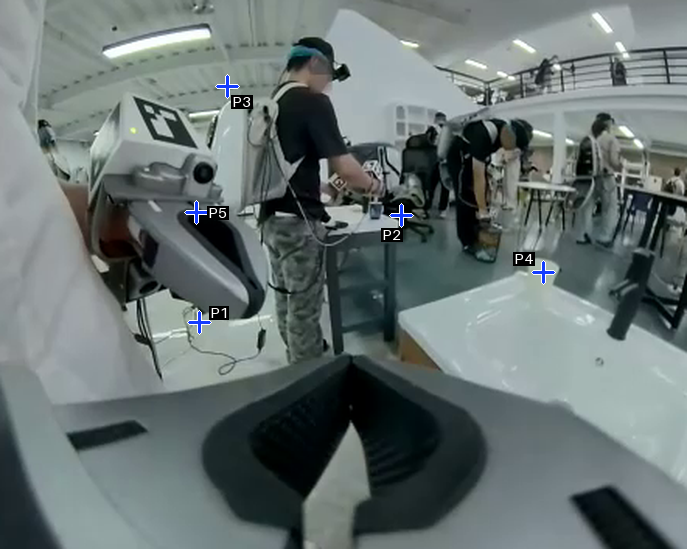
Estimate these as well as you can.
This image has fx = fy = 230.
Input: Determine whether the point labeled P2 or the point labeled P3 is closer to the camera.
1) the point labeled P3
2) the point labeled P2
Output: 2) the point labeled P2
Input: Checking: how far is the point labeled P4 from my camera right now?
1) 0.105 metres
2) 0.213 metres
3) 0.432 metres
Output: 3) 0.432 metres
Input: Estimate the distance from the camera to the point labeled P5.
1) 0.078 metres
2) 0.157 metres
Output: 2) 0.157 metres
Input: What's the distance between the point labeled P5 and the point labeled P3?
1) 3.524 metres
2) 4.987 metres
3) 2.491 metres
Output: 2) 4.987 metres
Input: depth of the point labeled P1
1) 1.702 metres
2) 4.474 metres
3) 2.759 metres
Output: 1) 1.702 metres
